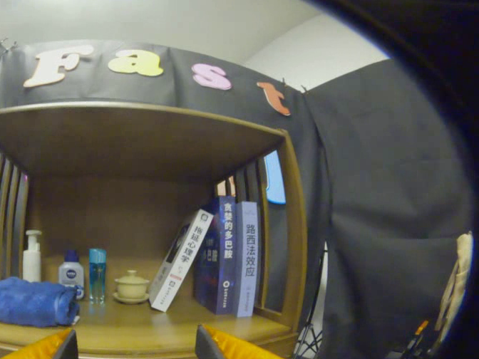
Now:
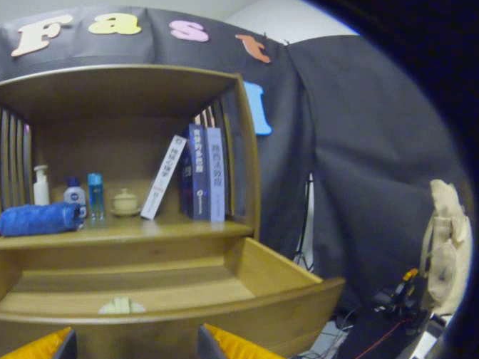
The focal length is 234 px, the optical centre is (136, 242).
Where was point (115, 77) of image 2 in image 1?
[140, 125]
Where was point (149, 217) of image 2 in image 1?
[161, 310]
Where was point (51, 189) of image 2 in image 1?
[44, 260]
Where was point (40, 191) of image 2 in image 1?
[30, 262]
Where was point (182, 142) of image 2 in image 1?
[208, 218]
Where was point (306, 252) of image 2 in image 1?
[315, 323]
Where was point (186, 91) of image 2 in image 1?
[217, 150]
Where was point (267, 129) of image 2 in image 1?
[282, 197]
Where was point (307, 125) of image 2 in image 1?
[324, 189]
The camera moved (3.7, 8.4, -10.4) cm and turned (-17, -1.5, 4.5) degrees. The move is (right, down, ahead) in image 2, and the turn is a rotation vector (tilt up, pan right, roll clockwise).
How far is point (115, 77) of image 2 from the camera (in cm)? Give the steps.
Match in image 1: (140, 125)
Lens distortion: too large to triangulate
Estimated depth ≈ 35.8 cm
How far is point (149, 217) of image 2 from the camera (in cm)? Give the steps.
Match in image 1: (161, 310)
Lens distortion: too large to triangulate
Estimated depth ≈ 58.0 cm
